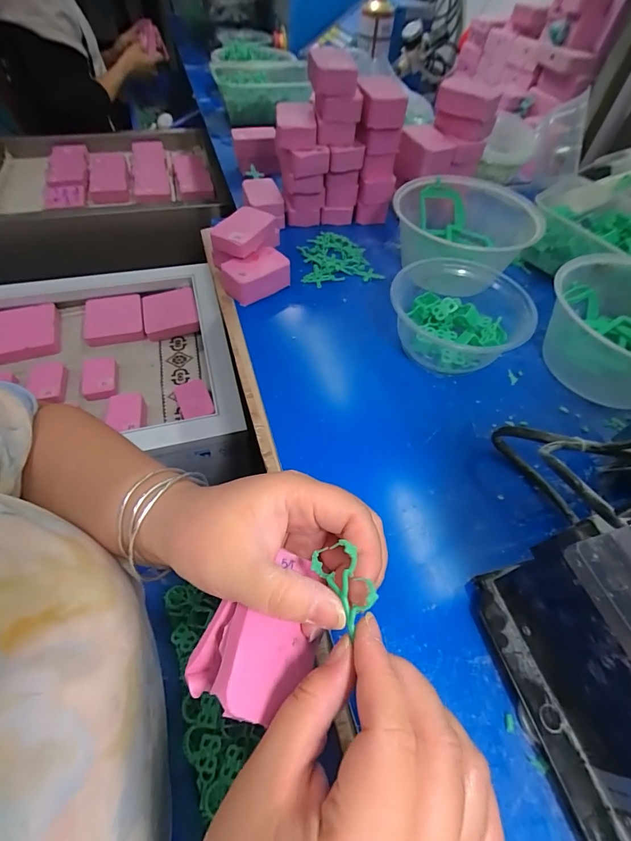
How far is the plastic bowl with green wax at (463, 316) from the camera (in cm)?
38.0
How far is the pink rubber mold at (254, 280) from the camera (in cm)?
43.4
